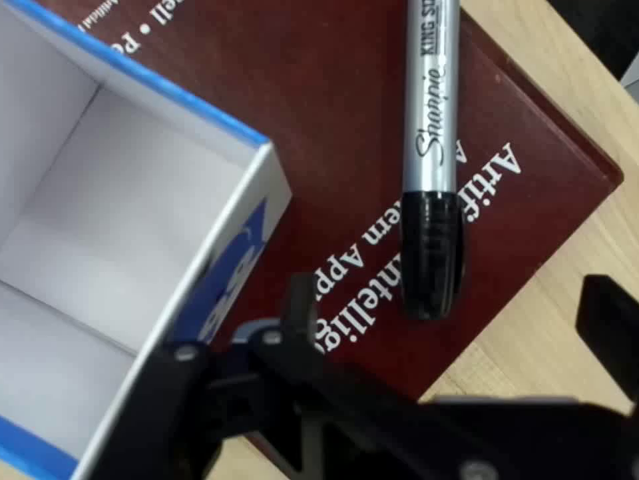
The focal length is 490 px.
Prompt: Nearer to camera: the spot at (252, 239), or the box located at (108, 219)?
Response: the spot at (252, 239)

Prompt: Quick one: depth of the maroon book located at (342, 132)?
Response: 20.6 cm

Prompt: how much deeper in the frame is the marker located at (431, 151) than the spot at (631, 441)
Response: 11.3 cm

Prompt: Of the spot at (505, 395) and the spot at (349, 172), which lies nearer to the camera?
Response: the spot at (349, 172)

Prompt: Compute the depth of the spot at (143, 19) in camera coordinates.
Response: 20.8 cm

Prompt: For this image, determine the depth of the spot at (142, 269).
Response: 20.1 cm

